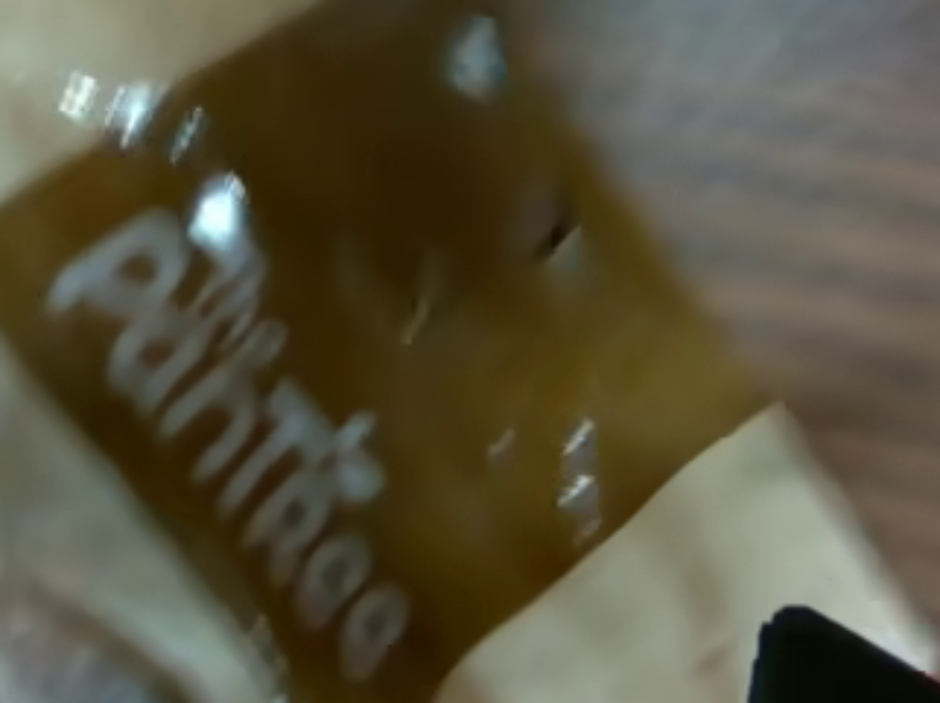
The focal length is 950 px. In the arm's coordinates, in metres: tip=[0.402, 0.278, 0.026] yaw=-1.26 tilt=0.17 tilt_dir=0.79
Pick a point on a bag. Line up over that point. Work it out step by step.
Bag: pixel (310, 371)
Spot straight below the gripper: (370, 538)
Offset right in the image ≈ -0.008 m
Offset up in the image ≈ 0.021 m
Image right, in the arm's axes = (cos(yaw), sin(yaw)) = (cos(-1.26), sin(-1.26)) = (0.306, -0.952)
Image up, in the arm's axes = (-sin(yaw), cos(yaw)) = (0.952, 0.306)
Move = offset right · image right + offset up · image up = -0.008 · (0.306, -0.952) + 0.021 · (0.952, 0.306) = (0.018, 0.014) m
Goal = tip + move = (0.402, 0.278) + (0.018, 0.014) = (0.420, 0.292) m
Distance to move = √(0.018² + 0.014²) = 0.023 m
Already lined up (within 0.02 m)? 0.023 ≥ 0.02, so no
